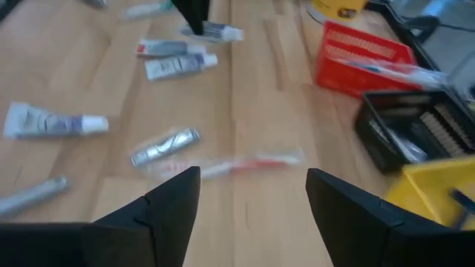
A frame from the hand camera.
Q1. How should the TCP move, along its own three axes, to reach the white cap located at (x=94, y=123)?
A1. left 16.1 centimeters, down 2.2 centimeters, forward 14.8 centimeters

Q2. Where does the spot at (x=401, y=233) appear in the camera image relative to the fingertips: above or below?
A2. below

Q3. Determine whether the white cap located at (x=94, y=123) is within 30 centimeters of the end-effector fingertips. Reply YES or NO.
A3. YES

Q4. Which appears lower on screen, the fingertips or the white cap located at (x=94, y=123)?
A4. the fingertips

